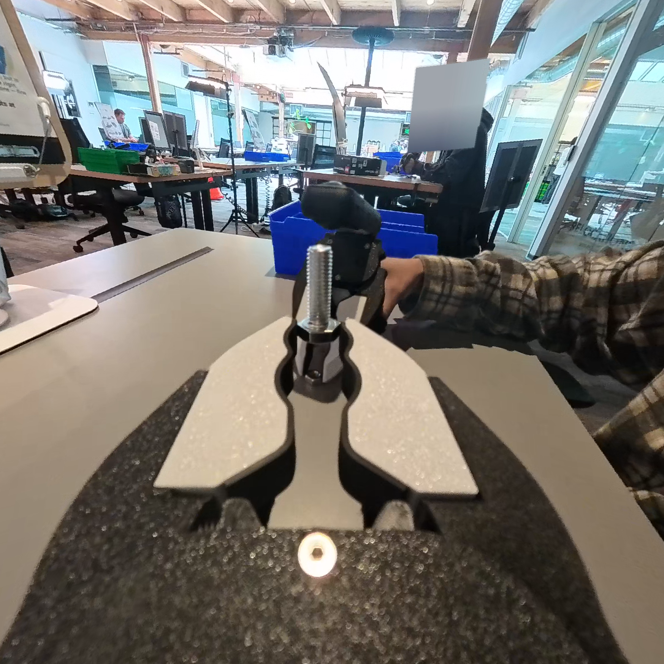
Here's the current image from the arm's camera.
Now find how far the blue bin at (291, 240) is from the bolt at (316, 292). No need to be exact. -> My estimate is 45 cm.
Is the blue bin at (291, 240) or the nut at (316, 329) the nearer one? -> It looks like the nut is nearer.
how much further back is the spot at pixel (646, 324) compared to the spot at pixel (407, 481)
No need to be exact. -> Something like 26 cm.
I need to know: is the bolt at (316, 292) nearer the camera than the spot at pixel (188, 362) is? -> yep
